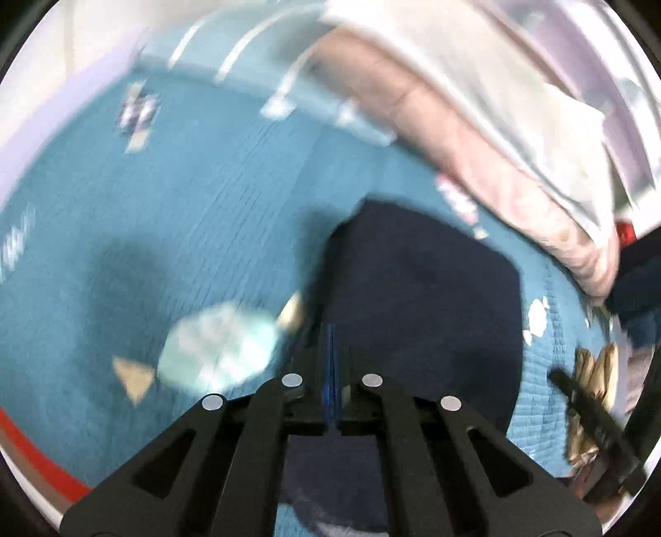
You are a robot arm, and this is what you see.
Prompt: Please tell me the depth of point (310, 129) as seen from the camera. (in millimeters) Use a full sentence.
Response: The depth of point (310, 129) is 331 mm.

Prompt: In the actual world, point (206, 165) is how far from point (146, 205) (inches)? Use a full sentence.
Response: The distance separating point (206, 165) and point (146, 205) is roughly 3.3 in.

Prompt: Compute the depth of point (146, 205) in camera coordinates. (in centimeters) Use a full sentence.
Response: The depth of point (146, 205) is 20.3 cm.

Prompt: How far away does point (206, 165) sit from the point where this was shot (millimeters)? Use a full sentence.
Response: From the lens, point (206, 165) is about 246 mm away.

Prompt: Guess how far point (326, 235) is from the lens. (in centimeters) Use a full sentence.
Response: Along the camera's viewing axis, point (326, 235) is 26.5 cm out.

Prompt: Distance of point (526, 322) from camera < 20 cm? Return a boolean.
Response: false

